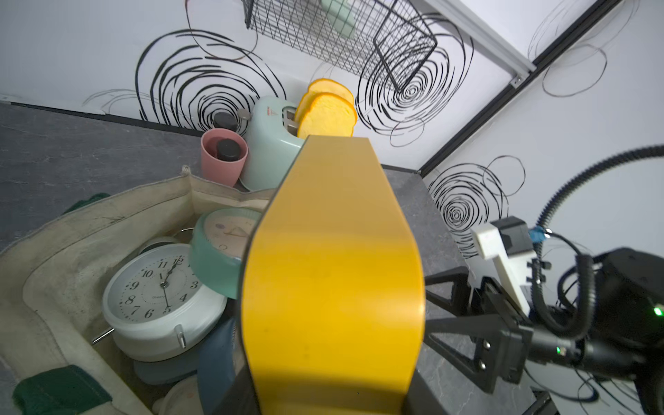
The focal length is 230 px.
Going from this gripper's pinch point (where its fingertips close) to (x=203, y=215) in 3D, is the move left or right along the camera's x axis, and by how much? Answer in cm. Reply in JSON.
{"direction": "left", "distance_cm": 13.6}

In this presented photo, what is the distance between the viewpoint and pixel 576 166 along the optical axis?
59.6cm

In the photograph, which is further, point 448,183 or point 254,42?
point 448,183

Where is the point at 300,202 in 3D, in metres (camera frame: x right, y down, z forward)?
(-0.008, -0.002, 0.067)

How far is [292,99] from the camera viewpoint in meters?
0.582

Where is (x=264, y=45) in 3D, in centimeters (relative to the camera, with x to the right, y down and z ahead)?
(-13.3, -31.4, 47.4)

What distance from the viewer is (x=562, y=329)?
0.744 ft

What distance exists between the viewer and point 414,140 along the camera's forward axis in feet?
2.682

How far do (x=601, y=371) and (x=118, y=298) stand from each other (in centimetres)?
48.3

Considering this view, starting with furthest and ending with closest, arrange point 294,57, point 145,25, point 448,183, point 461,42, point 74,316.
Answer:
point 448,183 → point 461,42 → point 294,57 → point 145,25 → point 74,316

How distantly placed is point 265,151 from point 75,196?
301 mm

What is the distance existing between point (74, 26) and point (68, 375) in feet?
1.646

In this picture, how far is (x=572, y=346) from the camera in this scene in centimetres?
22.9

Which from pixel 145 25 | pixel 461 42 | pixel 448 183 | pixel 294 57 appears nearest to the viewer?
pixel 145 25

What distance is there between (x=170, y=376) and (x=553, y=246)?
2.836ft

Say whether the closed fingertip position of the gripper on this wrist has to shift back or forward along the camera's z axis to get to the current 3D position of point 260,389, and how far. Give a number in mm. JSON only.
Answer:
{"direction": "back", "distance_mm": 39}

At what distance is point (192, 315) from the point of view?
0.241m

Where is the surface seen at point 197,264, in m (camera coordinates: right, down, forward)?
(-0.129, 0.050, 0.227)

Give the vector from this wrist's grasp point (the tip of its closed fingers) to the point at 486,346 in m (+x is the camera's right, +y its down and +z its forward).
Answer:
(0.146, 0.070, 0.121)

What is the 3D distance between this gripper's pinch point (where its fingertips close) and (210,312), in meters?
0.216

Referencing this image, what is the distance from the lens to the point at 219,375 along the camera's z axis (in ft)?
0.733

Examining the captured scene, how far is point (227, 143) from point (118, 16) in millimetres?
254

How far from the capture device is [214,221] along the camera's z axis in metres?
0.252

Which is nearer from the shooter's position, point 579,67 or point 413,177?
point 579,67

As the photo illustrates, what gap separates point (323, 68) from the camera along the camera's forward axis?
541 mm

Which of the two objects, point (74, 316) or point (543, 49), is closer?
point (74, 316)

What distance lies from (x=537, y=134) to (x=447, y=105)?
10.16 inches
